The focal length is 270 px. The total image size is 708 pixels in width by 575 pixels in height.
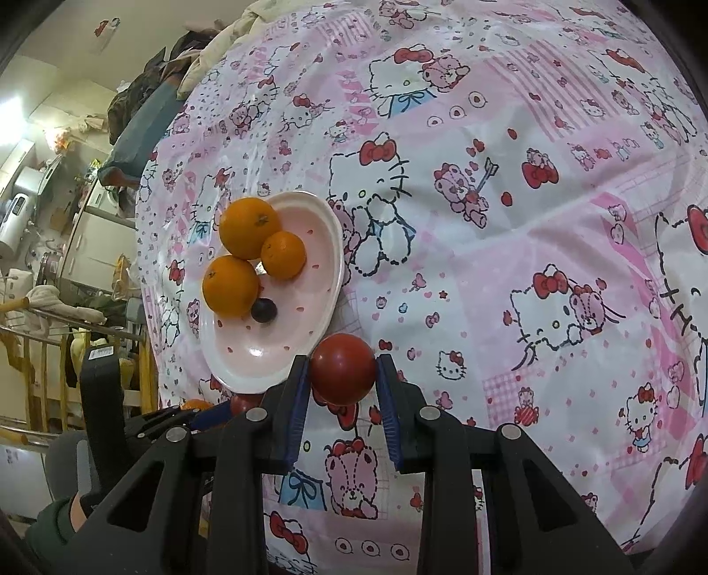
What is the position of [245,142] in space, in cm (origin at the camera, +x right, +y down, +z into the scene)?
(-15.2, -23.7, 36.0)

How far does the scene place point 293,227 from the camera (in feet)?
0.866

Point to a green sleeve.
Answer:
[53,527]

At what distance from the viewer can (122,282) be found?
1.577 metres

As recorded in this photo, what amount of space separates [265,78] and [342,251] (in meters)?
0.429

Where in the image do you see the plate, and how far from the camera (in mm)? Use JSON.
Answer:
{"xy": [330, 221], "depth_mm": 218}

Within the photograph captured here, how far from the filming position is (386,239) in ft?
0.647

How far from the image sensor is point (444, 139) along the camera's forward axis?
179 millimetres

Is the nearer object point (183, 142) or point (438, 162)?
point (438, 162)

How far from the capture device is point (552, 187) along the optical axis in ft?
0.445

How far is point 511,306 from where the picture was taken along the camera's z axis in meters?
0.142

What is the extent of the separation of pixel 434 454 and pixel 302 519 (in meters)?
0.187

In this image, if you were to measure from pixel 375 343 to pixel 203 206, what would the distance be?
0.352 meters

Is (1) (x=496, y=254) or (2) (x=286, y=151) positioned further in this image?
(2) (x=286, y=151)

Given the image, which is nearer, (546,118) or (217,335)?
(546,118)

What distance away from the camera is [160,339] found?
34.8 cm

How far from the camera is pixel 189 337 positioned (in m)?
0.314

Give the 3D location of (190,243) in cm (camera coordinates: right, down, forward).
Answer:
(-22.8, -7.6, 35.7)

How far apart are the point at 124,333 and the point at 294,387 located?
1.616 m
